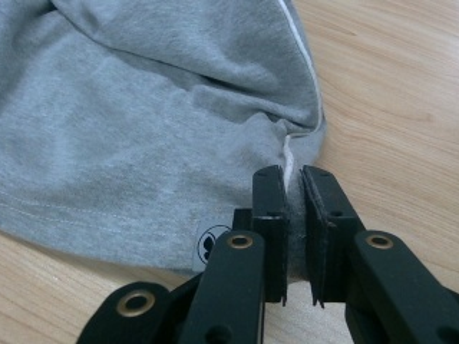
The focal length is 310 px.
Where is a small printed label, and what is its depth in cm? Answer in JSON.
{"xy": [215, 225], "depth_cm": 12.0}
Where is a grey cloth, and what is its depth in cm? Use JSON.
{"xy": [135, 101], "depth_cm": 18.6}
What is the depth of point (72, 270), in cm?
13.8
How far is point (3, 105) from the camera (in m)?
0.176
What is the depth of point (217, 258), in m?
0.065
